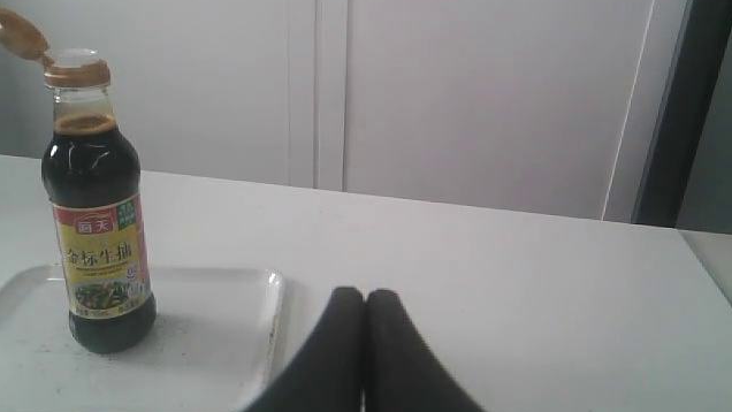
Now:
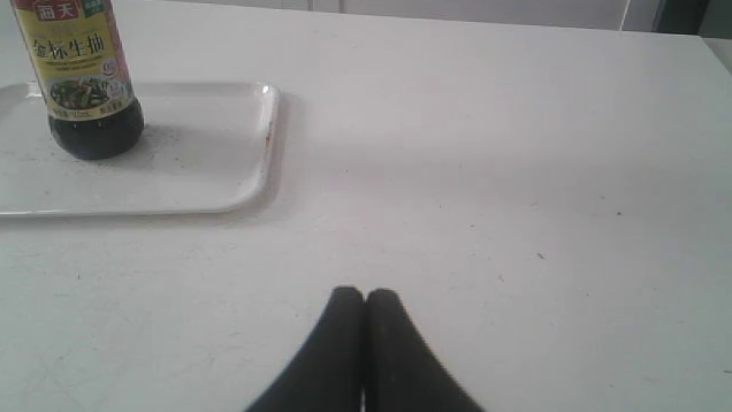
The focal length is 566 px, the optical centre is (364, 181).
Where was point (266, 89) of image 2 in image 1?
[272, 278]
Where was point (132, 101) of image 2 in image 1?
[148, 297]
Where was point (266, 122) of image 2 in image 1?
[270, 315]
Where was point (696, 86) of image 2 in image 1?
[675, 287]
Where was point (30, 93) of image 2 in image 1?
[52, 277]
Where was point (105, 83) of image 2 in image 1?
[127, 285]
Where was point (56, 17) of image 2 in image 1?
[93, 231]
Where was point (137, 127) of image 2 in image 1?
[149, 321]
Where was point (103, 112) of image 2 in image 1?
[121, 310]
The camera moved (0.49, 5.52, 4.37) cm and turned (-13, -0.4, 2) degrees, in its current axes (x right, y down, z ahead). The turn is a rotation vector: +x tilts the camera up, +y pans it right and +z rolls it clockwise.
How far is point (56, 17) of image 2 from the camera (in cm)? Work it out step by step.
In image 1: (93, 231)
Lens distortion: small
Corrected for the turn = (93, 231) rotated by (13, 0.4, -2) degrees = (96, 111)
Disparity in y = 111 − 17 = 94 px
Pixels from centre = 111 − 181 = -70 px
Depth = (focal length × move down − pixels from centre × move ahead) ÷ disparity = (566 × 5.52 − (-70) × 4.37) ÷ 94 = (3124.32 − (-305.9)) ÷ 94 = 3430.22 ÷ 94 = 36.5 cm
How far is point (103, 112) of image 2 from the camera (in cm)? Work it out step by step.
In image 1: (121, 310)
Lens distortion: small
Corrected for the turn = (121, 310) rotated by (13, 0.4, -2) degrees = (134, 187)
Disparity in y = 187 − 112 = 75 px
Pixels from centre = 187 − 181 = 6 px
Depth = (focal length × move down − pixels from centre × move ahead) ÷ disparity = (566 × 5.52 − 6 × 4.37) ÷ 75 = (3124.32 − 26.22) ÷ 75 = 3098.1 ÷ 75 = 41.3 cm
